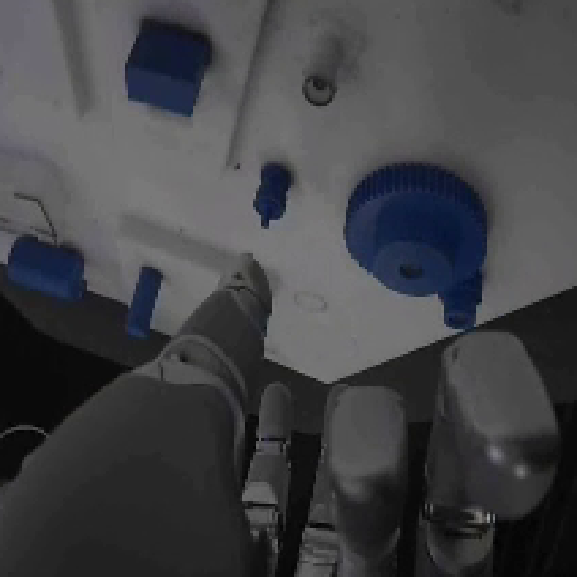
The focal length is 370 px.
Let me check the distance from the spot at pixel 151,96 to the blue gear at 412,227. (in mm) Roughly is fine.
92 mm
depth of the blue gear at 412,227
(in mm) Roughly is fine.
134 mm
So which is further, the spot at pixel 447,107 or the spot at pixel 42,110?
the spot at pixel 42,110
